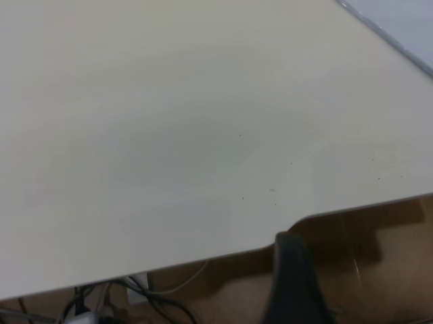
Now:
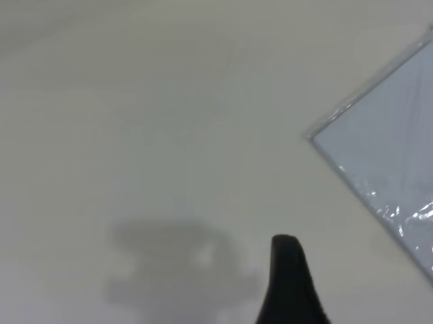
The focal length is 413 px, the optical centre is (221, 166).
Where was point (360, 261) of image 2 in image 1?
[348, 55]
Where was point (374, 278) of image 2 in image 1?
[363, 67]
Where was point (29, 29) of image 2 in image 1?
out of view
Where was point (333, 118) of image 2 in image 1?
out of view
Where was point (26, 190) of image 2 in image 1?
[48, 19]
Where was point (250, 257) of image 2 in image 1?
[248, 59]
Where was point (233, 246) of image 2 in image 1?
[232, 52]
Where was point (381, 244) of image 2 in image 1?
[367, 40]
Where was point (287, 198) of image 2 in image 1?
[277, 11]
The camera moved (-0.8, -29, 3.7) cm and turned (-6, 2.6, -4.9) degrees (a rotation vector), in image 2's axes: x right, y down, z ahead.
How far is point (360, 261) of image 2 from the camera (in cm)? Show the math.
Same point in image 1: (348, 55)
Lens distortion: small
With the camera's turn undone = (348, 55) rotated by (6, -2.6, 4.9) degrees = (343, 20)
Disparity in y = 20 - 261 = -241 px
Pixels from centre = 20 - 166 = -146 px
Depth = (focal length * move down - pixels from centre * move ahead) / disparity = (413 * (-29) - (-146) * 3.7) / (-241) = (-11977 - (-540.2)) / (-241) = -11436.8 / (-241) = 47.5 cm
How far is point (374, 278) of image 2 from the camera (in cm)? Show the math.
Same point in image 1: (363, 67)
Lens distortion: small
With the camera's turn undone = (363, 67) rotated by (6, -2.6, 4.9) degrees = (356, 34)
Disparity in y = 34 - 278 = -244 px
Pixels from centre = 34 - 166 = -132 px
Depth = (focal length * move down - pixels from centre * move ahead) / disparity = (413 * (-29) - (-132) * 3.7) / (-244) = (-11977 - (-488.4)) / (-244) = -11488.6 / (-244) = 47.1 cm
